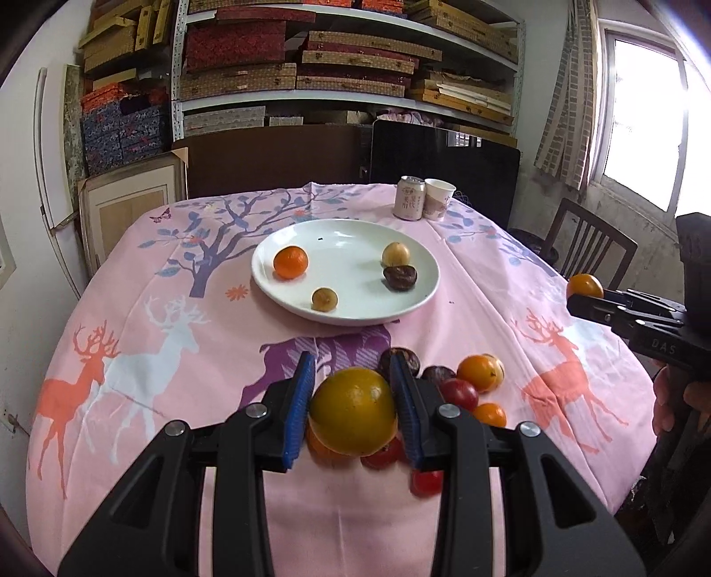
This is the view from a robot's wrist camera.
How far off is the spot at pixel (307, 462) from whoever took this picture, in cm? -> 18.4 cm
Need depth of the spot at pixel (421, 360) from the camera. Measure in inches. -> 11.0 in
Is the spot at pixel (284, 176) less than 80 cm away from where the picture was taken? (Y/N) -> N
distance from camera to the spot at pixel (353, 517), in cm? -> 14.9 cm
